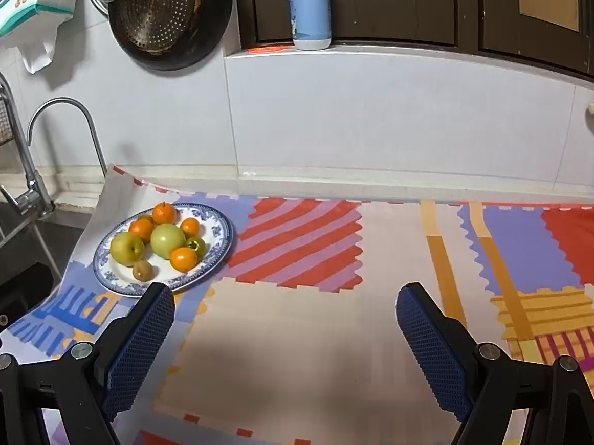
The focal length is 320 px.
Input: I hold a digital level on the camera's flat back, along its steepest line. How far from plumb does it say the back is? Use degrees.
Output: 35
